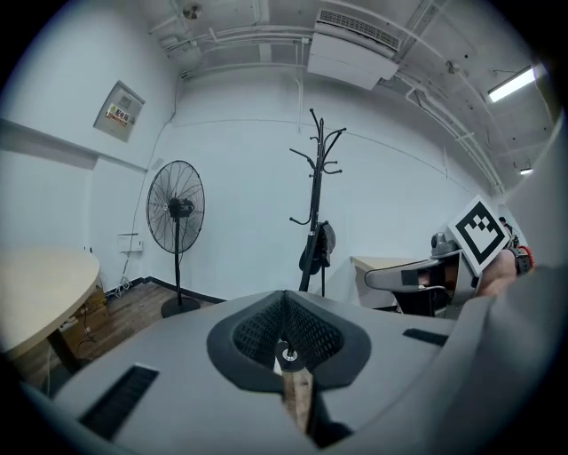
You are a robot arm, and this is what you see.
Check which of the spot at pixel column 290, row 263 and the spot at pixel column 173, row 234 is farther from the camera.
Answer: It would be the spot at pixel column 290, row 263.
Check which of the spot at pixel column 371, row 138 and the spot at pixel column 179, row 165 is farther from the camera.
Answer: It would be the spot at pixel column 371, row 138.
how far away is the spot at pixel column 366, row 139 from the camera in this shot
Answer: Looks like 155 centimeters.
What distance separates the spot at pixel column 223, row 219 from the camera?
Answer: Approximately 145 centimeters.
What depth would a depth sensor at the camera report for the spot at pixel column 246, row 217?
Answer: About 146 centimeters.
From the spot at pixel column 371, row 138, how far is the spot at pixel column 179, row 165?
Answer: Around 237 centimeters, point to point.
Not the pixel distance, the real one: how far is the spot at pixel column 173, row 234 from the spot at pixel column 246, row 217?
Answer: Close to 76 centimeters.
